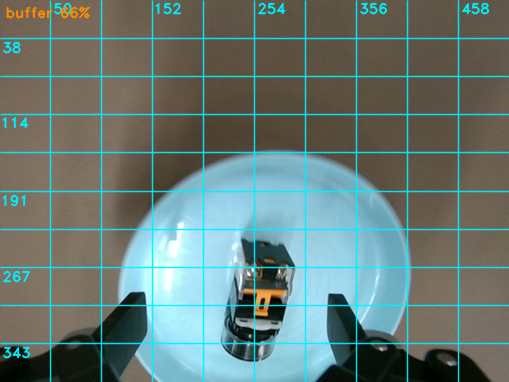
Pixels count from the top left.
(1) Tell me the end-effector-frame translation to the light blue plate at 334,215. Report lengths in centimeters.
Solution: right 5.9, up 4.6, forward 3.5
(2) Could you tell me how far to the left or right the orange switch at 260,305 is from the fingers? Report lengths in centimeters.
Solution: right 1.3
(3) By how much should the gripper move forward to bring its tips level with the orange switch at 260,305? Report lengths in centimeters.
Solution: 0.7
